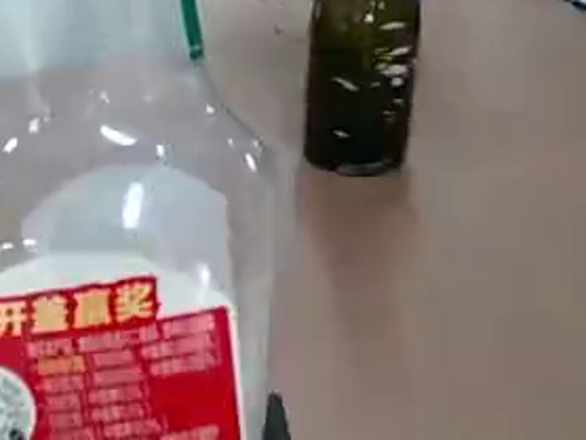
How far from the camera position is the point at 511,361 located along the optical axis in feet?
1.521

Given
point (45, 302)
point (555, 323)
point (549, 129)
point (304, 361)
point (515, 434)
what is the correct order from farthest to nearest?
point (549, 129), point (555, 323), point (304, 361), point (515, 434), point (45, 302)

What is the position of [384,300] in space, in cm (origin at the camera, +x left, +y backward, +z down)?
(-5.3, -50.9, 4.7)

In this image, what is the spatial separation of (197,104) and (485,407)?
34.7 cm

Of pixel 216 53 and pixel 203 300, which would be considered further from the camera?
pixel 216 53

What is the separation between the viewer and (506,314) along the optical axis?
1.654 ft

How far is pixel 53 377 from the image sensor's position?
0.353 ft

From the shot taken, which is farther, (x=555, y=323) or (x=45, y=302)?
(x=555, y=323)

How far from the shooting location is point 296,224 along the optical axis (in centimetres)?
58.6

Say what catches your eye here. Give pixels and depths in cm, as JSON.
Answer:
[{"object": "drink", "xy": [74, 198], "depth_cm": 11.0}]

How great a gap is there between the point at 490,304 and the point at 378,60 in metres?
0.208

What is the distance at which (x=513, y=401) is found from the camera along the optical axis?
1.430ft

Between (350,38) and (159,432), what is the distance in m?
0.535

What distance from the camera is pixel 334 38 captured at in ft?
2.039

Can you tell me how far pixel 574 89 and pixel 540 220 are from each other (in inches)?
12.79

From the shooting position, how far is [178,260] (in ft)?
0.353

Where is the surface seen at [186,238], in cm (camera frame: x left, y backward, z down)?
(1.4, -10.9, 0.2)

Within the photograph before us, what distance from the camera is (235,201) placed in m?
0.117
